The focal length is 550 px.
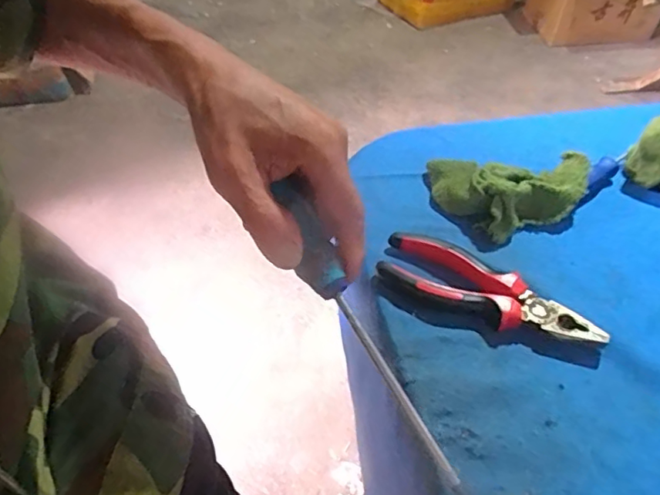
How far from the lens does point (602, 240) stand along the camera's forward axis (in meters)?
0.47

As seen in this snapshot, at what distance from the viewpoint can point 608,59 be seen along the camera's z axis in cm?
188.4

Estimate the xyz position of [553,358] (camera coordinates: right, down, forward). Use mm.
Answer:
(152, 76, 386)

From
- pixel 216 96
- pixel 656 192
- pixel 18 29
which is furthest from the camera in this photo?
pixel 656 192

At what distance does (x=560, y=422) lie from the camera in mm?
357

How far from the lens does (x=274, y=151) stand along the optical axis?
30.4 centimetres

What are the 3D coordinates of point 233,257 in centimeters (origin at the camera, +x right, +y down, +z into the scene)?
(-23.0, 2.3, 128.8)

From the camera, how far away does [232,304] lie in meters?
1.19

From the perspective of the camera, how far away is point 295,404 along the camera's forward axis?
3.407 feet

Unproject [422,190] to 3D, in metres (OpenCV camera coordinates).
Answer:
(0.082, -0.051, 0.498)

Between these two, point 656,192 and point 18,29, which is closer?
point 18,29

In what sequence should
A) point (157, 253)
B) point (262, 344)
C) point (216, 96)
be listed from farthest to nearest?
point (157, 253), point (262, 344), point (216, 96)

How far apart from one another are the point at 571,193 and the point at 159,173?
1218mm

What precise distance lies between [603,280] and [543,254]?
4.7 cm

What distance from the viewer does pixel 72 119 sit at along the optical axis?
1.59m

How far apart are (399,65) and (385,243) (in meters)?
1.64

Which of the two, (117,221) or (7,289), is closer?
(7,289)

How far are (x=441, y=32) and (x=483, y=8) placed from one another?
0.590 feet

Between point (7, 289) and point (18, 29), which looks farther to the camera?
point (18, 29)

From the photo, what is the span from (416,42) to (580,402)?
1861mm

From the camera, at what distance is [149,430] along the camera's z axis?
1.229 ft

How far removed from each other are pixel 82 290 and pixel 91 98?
139.5cm

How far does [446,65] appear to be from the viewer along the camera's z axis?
1.93 m
